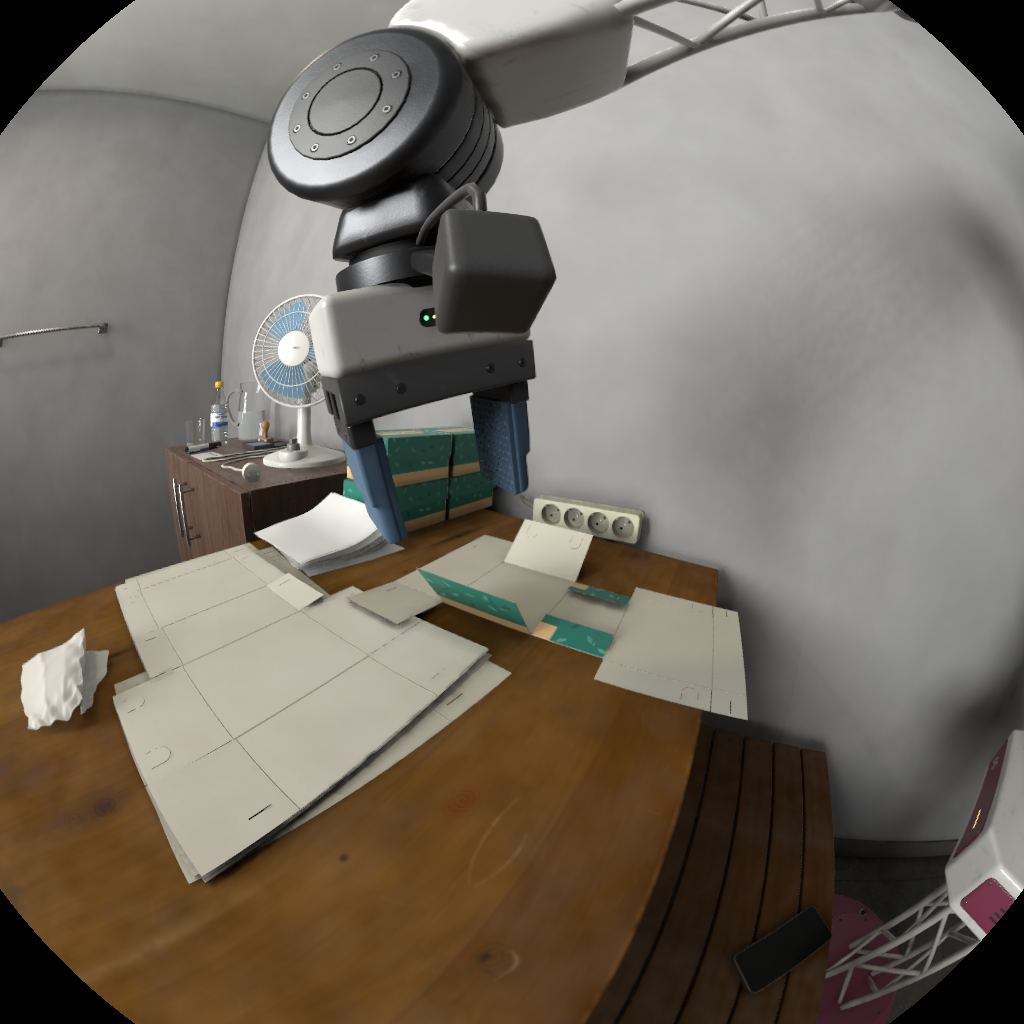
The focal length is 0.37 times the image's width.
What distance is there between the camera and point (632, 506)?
0.656 meters

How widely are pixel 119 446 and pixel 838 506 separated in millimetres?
2513

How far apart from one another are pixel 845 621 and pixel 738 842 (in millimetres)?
413

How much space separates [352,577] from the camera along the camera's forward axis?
430 millimetres

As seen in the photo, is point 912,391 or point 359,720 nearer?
point 359,720

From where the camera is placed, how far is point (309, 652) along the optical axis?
11.02 inches

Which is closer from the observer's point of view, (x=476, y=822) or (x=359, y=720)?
(x=476, y=822)

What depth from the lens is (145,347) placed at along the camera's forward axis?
43.76 inches

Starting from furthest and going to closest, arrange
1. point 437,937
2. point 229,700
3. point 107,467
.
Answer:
point 107,467
point 229,700
point 437,937

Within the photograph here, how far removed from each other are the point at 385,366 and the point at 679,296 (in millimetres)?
596

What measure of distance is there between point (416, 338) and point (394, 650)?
25.8 cm

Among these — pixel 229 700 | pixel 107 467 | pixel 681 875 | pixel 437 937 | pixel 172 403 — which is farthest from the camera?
pixel 172 403

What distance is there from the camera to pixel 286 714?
0.210m

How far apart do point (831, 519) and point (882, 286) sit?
0.415 m

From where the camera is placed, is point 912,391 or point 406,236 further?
point 912,391

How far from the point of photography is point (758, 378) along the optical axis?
1.637 feet

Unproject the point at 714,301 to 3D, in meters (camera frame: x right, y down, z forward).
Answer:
(0.333, -0.346, 0.503)

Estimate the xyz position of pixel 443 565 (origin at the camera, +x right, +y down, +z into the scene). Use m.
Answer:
(-0.089, 0.070, 0.490)

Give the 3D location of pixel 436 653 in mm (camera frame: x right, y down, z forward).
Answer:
(-65, 121, 309)

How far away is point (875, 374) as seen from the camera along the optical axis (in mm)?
386

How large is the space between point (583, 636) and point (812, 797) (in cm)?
56.0

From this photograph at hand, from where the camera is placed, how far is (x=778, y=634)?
55.2 cm

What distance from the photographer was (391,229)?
114 mm
